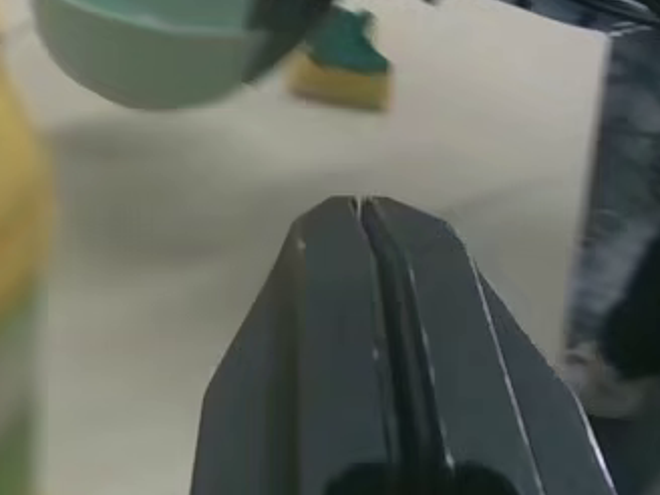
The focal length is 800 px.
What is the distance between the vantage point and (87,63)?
0.349 m

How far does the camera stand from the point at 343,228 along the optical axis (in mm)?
81

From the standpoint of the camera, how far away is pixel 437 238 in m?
0.079

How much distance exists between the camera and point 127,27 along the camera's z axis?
33.3cm

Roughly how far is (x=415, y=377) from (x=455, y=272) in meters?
0.013

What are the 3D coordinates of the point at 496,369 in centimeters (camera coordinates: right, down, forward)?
(1.3, 1.0, 6.6)

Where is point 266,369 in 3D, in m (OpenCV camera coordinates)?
(-0.005, 0.010, 0.066)

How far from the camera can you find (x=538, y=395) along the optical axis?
0.215ft

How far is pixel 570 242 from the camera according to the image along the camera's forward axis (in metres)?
0.464

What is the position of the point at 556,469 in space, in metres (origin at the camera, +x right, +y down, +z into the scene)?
(0.017, 0.016, 0.061)

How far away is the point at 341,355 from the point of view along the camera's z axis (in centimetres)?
6.5

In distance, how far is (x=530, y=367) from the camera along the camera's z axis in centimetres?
6.8

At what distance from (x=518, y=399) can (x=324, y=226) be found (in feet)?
0.089

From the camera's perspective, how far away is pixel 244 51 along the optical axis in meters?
0.357
